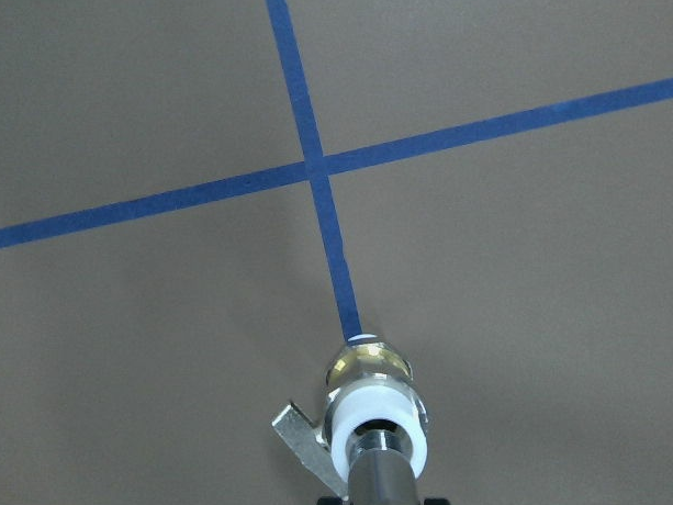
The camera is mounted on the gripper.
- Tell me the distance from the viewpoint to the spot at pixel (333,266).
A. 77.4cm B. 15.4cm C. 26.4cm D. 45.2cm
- C
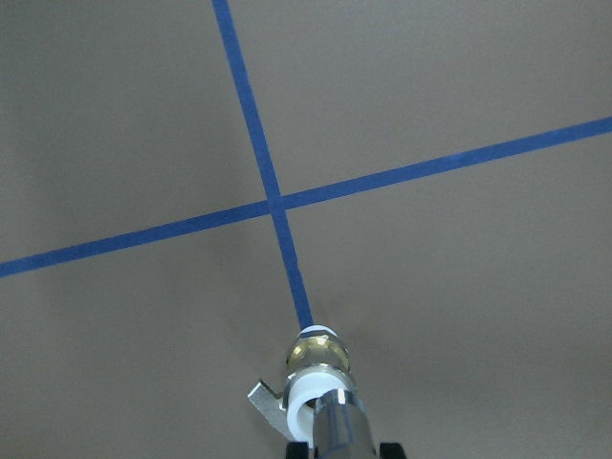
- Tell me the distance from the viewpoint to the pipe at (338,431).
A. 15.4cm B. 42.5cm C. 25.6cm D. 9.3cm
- A
